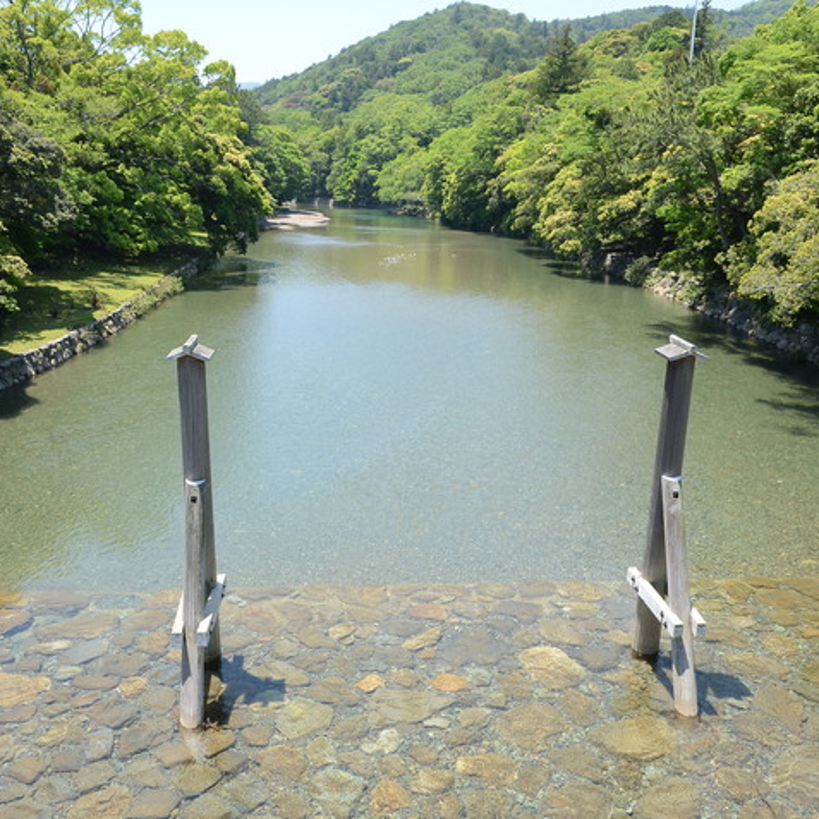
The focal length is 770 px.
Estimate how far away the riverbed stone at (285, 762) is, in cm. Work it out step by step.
Opposite edges: (257, 761), (307, 761)
True span: about 30.3 cm
Span in the image = 307 - 257 = 50 px
Distance from the camera = focal length * true span / span in the image = 770 * 30.3 / 50 = 466.6 cm
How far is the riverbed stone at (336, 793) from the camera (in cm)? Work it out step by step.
Opposite edges: (307, 788), (364, 788)
True span: about 33.4 cm
Span in the image = 364 - 307 = 57 px
Distance from the camera = focal length * true span / span in the image = 770 * 33.4 / 57 = 451.2 cm
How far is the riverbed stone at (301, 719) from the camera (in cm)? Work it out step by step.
Opposite edges: (276, 725), (333, 710)
True span: about 39.3 cm
Span in the image = sqrt((333 - 276)^2 + (725 - 710)^2) = 59 px
Distance from the camera = focal length * true span / span in the image = 770 * 39.3 / 59 = 512.9 cm
